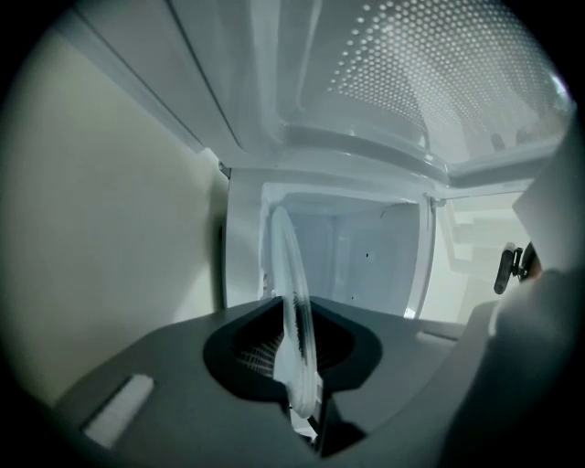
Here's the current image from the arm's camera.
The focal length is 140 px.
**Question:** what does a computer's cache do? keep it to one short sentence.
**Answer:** it keeps often-used data close by so it can be fetched faster.

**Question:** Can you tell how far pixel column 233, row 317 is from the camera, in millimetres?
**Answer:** ~65 millimetres

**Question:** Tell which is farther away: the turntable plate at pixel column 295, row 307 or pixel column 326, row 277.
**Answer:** pixel column 326, row 277

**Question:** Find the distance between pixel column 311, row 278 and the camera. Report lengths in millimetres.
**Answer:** ~373 millimetres

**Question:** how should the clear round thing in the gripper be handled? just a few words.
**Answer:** hold it firmly, don't drop it

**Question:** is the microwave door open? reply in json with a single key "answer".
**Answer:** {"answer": "yes"}

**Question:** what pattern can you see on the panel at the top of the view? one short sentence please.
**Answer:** it has a grid of lots of tiny round holes.

